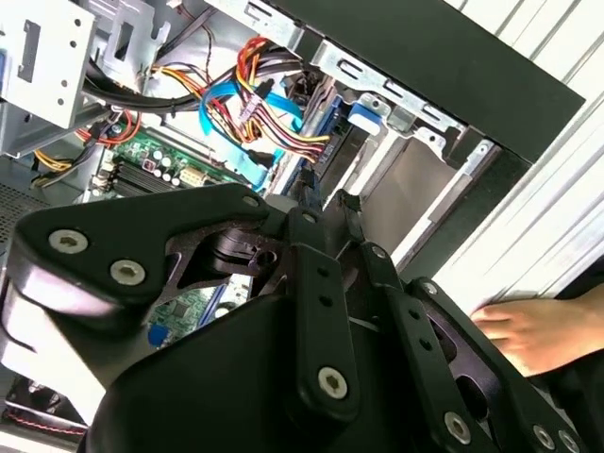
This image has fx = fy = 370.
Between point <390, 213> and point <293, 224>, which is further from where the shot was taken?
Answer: Point <390, 213>
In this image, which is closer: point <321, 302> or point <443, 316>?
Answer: Point <321, 302>
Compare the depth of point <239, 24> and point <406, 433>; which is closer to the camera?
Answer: Point <406, 433>
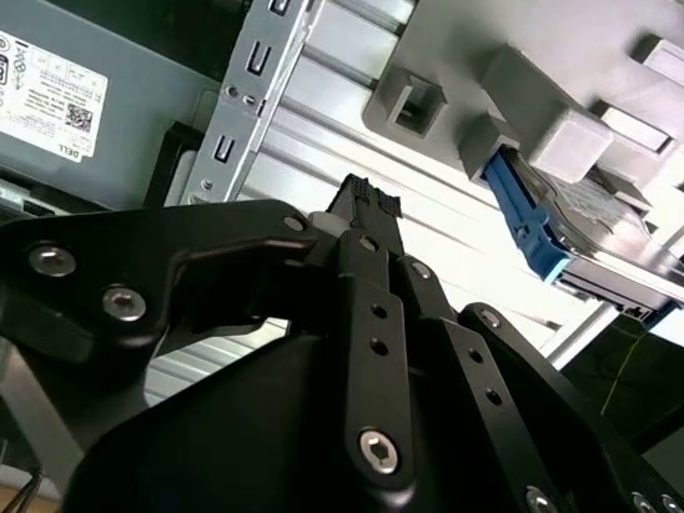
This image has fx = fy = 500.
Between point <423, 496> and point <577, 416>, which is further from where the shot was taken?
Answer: Point <577, 416>
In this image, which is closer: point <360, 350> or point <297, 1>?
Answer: Point <360, 350>
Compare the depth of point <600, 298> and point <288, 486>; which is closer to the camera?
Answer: Point <288, 486>
